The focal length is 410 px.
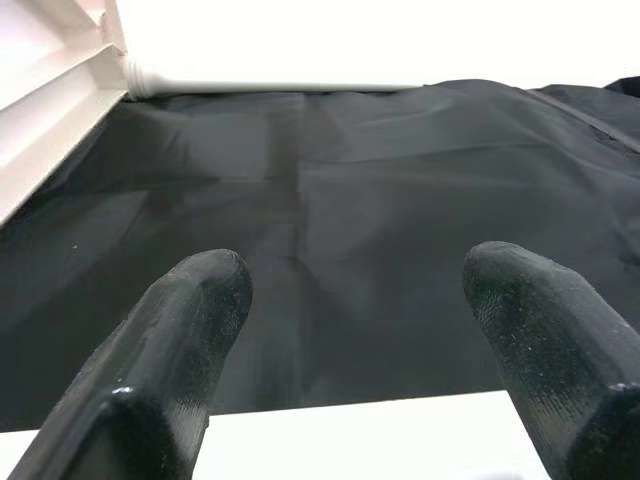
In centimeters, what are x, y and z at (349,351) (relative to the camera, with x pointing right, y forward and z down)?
(1.2, 17.4, 4.8)

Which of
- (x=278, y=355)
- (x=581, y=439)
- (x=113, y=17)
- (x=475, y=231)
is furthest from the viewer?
(x=113, y=17)

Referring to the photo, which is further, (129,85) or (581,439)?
(129,85)

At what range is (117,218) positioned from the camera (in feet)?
0.900

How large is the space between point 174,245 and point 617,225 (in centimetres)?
28.5

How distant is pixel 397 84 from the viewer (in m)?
0.541

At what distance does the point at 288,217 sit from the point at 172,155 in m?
0.153

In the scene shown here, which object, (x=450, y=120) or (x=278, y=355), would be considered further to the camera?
(x=450, y=120)

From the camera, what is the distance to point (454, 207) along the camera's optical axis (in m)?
0.273

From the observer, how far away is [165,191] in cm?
30.6

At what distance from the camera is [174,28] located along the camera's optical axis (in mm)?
513

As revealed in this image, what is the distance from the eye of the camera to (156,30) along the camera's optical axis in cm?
51.2

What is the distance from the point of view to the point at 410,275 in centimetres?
21.5

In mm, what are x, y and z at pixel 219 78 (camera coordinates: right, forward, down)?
(-131, 511, -204)

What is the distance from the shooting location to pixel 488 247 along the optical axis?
9.7 cm

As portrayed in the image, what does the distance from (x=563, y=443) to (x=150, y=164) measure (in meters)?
0.352

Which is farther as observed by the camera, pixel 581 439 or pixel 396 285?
pixel 396 285

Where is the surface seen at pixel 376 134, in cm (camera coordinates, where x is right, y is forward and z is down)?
(5.1, 38.5, -10.0)

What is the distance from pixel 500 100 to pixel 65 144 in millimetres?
422

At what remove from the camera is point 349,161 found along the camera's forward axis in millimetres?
338

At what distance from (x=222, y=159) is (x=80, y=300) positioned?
0.183 m

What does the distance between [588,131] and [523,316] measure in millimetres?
420

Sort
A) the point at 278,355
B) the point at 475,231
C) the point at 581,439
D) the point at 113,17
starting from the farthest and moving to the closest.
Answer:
the point at 113,17, the point at 475,231, the point at 278,355, the point at 581,439
